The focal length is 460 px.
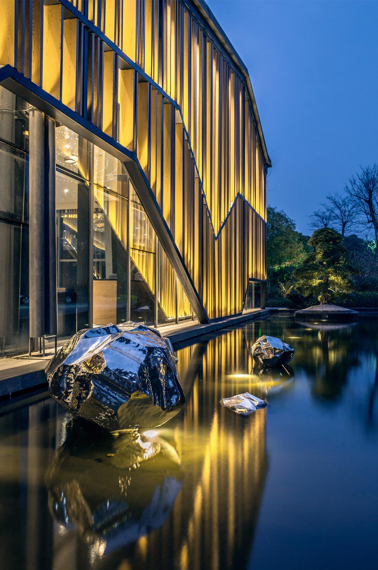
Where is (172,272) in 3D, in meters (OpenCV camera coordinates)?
(-0.65, -0.49, 17.48)

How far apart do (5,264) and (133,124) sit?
485 cm

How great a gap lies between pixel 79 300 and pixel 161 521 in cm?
866

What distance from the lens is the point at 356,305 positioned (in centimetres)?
3494

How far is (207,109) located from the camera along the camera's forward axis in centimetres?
1919

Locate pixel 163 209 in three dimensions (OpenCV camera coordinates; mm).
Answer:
(-757, -2253, 13586)

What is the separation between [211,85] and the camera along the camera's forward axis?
19859 millimetres

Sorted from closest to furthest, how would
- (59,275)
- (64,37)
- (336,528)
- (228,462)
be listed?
1. (336,528)
2. (228,462)
3. (64,37)
4. (59,275)

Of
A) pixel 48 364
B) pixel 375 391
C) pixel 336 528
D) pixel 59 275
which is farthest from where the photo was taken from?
pixel 59 275

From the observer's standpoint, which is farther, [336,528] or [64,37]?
[64,37]

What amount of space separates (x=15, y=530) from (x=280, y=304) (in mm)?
35572

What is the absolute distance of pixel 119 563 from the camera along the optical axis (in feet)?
8.41

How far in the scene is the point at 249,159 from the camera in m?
28.2

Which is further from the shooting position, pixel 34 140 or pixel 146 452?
pixel 34 140

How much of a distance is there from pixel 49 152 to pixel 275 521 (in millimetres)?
7193

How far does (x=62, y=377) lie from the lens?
4.87 meters

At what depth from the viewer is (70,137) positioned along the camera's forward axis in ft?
36.6

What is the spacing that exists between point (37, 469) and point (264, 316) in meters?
25.0

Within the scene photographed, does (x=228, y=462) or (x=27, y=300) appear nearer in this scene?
(x=228, y=462)

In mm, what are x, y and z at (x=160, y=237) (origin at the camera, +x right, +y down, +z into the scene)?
(-875, -1471, 14109)

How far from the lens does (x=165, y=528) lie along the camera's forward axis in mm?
2928

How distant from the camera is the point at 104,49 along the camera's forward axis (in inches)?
390

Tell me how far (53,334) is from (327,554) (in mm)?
6660
